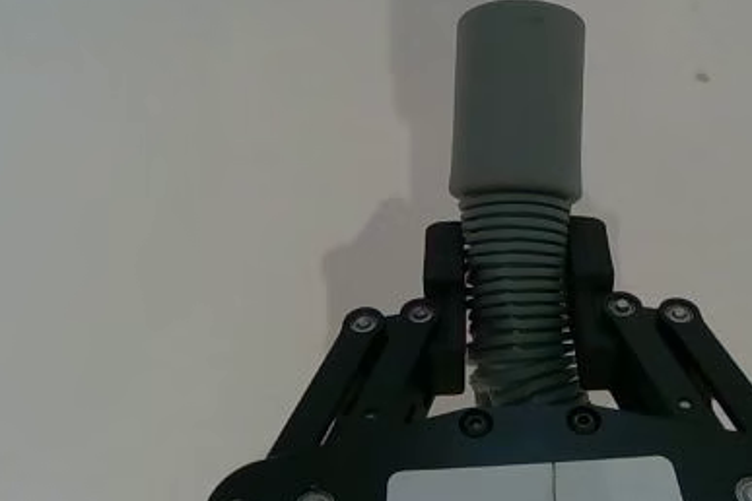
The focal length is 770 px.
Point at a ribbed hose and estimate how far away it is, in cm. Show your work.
Position in the image: (513, 230)
Endpoints: (470, 301), (564, 296)
Span in pixels = √((564 - 470)² + (301 - 296)²) = 94 px
True span ≈ 1.9 cm
Distance = focal length · true span / span in pixels = 770 · 1.9 / 94 = 15.6 cm
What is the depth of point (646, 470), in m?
0.105
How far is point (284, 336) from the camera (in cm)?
22.9
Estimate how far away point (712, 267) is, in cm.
27.2
